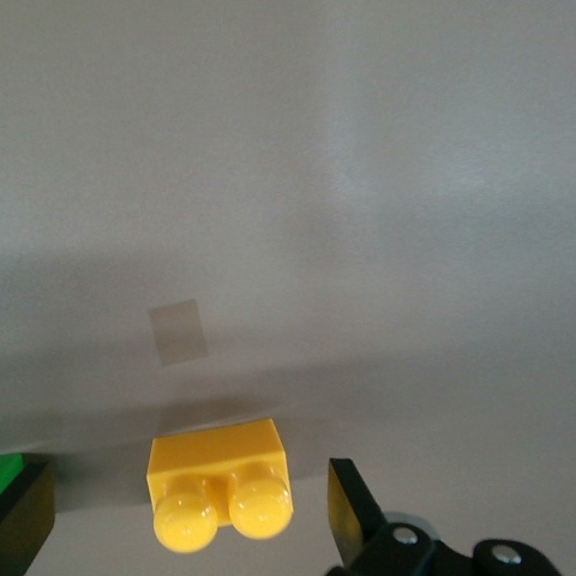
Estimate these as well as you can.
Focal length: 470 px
**Before I do anything, I need to know how wide the yellow block @ (219, 483) is.**
approximately 6.3 centimeters

**Please tell me the depth of the yellow block @ (219, 483) as seen from the camera.**
approximately 21.1 centimeters

